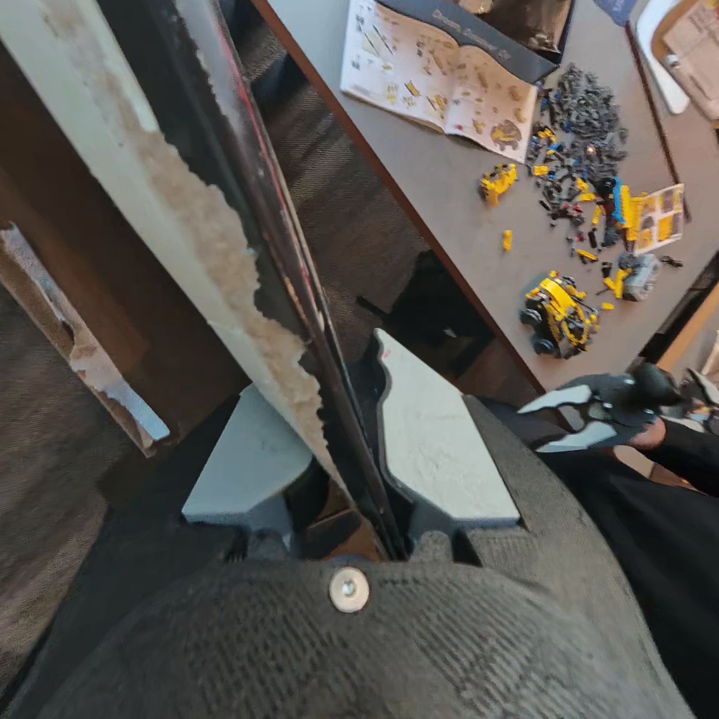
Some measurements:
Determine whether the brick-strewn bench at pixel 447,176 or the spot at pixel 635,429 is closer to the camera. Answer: the spot at pixel 635,429
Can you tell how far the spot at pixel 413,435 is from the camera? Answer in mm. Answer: 82 mm
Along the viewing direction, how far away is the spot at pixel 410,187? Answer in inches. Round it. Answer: 22 in
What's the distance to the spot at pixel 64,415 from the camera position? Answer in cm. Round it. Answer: 98 cm
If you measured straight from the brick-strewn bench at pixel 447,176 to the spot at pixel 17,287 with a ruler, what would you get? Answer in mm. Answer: 613 mm
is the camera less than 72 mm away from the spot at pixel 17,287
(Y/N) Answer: N
